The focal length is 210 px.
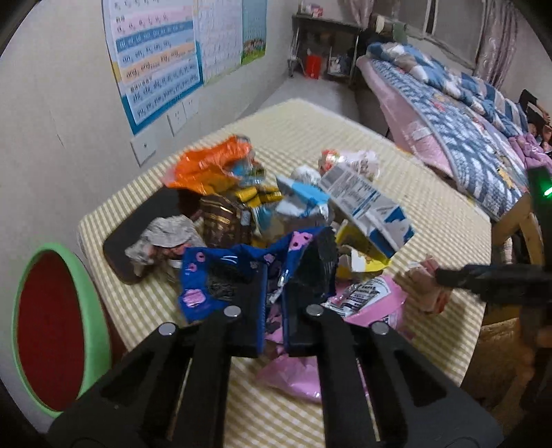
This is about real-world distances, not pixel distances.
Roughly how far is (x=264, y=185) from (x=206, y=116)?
0.705 metres

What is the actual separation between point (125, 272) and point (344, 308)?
22.4 cm

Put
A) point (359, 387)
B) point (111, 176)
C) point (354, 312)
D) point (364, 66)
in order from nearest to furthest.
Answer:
point (359, 387)
point (354, 312)
point (111, 176)
point (364, 66)

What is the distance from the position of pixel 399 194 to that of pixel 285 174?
18.1cm

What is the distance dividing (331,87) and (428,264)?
2131mm

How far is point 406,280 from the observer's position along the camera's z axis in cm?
20.5

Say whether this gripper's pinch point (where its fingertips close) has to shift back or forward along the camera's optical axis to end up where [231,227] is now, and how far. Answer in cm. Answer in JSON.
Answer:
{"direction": "forward", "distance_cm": 6.2}

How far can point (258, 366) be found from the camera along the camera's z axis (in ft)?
0.500

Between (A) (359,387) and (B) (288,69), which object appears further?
(B) (288,69)

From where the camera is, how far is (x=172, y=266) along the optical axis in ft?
0.554

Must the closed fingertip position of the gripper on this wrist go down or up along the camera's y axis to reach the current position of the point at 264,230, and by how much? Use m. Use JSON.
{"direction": "up", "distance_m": 0.022}

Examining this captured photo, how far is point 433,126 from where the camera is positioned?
1.251 feet

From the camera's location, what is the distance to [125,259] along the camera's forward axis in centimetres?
19.5

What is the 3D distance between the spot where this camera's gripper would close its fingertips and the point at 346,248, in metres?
0.071

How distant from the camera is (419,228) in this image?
0.250m

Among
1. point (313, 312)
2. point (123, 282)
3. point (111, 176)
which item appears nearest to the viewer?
point (313, 312)

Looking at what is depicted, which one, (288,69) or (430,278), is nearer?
(430,278)

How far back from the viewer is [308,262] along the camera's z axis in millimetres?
111

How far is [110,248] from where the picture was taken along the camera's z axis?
7.84 inches

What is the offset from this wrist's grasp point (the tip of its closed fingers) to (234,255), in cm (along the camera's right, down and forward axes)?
(-2.6, -1.0, 0.2)

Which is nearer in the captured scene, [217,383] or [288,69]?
[217,383]

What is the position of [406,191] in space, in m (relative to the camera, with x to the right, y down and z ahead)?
(0.211, -0.041, 0.293)

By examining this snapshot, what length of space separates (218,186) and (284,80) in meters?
2.003

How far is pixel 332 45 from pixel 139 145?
2312mm

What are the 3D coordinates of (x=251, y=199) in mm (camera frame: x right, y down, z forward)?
(-24, -18, 216)

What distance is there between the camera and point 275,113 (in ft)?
1.350

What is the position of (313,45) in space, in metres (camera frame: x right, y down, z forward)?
(0.417, -1.842, 1.697)
